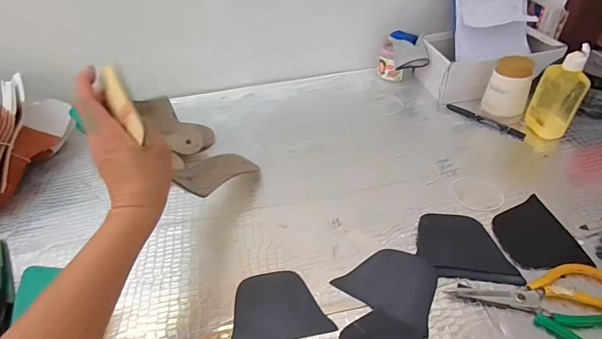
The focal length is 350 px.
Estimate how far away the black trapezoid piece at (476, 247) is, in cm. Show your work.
Edge pixels: (416, 254), (513, 265)
True span parallel to the image plane ≈ 12.7 cm
Span in the image = √((513 - 416)² + (265 - 254)²) = 98 px
Distance from the camera = focal length · true span / span in the image = 350 · 12.7 / 98 = 45.4 cm
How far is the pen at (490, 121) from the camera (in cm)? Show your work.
Edge pixels: (446, 105), (524, 137)
True span parallel to the image plane ≈ 15.8 cm
Span in the image = √((524 - 446)² + (137 - 105)²) = 84 px
Distance from the camera = focal length · true span / span in the image = 350 · 15.8 / 84 = 65.8 cm
